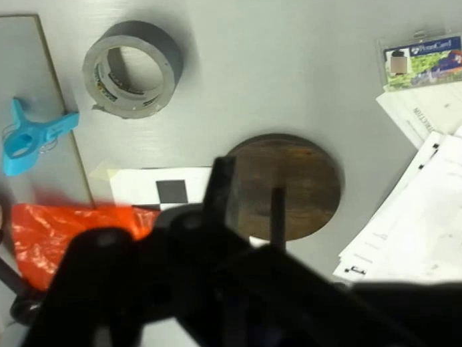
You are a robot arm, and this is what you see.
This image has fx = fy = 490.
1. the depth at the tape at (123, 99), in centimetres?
about 57.2 centimetres
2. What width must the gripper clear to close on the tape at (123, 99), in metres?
about 0.101 metres
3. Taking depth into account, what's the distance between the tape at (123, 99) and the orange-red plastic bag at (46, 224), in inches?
about 9.1 inches
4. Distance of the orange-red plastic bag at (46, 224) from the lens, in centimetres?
about 66.2 centimetres
